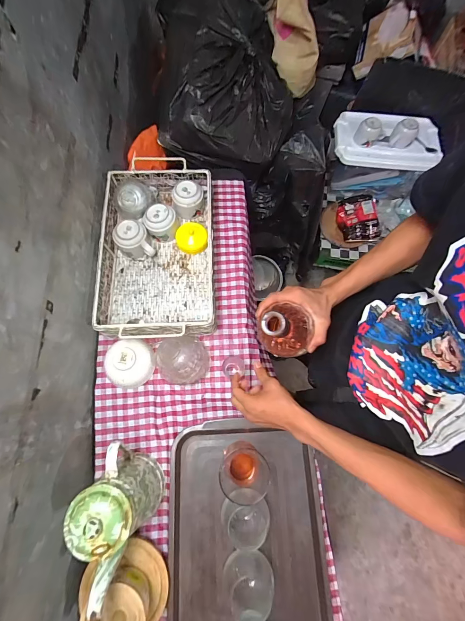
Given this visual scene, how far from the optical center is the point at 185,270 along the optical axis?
715mm

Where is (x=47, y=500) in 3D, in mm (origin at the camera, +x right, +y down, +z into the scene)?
(-299, 307, 465)

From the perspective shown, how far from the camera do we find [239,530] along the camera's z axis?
571mm

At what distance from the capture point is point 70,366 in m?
0.556

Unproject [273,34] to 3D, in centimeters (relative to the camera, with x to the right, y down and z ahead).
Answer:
(11.5, -77.5, 80.9)

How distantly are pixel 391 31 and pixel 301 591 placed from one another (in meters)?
1.672

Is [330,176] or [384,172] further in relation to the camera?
[330,176]

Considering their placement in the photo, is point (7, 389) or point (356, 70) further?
point (356, 70)

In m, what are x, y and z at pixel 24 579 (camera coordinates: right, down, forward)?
(-0.300, 0.387, 0.415)

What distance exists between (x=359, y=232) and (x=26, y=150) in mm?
1036

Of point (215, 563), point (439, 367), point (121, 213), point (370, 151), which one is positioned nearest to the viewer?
point (439, 367)

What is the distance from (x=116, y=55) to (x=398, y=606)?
2.074 metres

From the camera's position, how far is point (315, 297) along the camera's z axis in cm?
48.8

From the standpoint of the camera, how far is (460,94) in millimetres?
971

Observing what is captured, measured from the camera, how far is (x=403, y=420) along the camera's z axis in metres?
0.381

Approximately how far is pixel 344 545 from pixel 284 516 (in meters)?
0.797

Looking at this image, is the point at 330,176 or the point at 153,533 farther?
the point at 330,176

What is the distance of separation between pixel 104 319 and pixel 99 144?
439mm

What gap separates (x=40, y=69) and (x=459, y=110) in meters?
1.280

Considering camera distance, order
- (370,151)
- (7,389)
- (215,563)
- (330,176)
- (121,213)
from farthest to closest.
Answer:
(330,176) > (370,151) > (121,213) > (215,563) > (7,389)

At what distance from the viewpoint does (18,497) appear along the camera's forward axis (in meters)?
0.403

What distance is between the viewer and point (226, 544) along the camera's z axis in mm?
564

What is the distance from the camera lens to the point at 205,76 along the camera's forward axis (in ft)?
2.312
